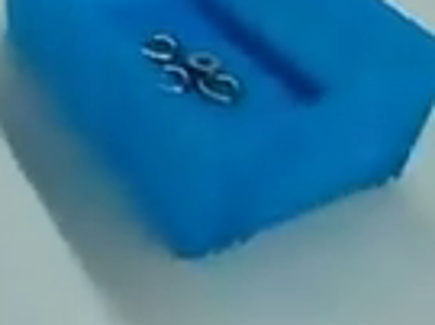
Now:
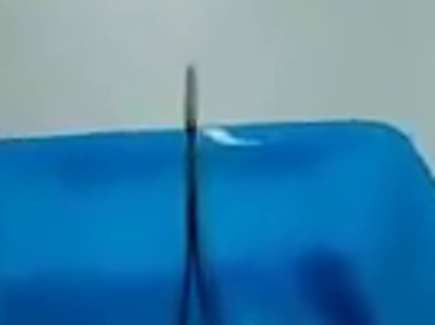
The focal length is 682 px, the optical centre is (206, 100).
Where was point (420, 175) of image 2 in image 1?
out of view
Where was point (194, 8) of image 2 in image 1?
out of view
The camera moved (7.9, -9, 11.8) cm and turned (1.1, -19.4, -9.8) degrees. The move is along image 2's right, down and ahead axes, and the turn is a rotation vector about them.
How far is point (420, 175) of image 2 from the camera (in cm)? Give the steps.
In image 1: out of view, so can't triangulate
Depth by eye ≈ 17.6 cm
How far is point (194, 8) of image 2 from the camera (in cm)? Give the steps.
In image 1: out of view, so can't triangulate
Depth by eye ≈ 33.4 cm
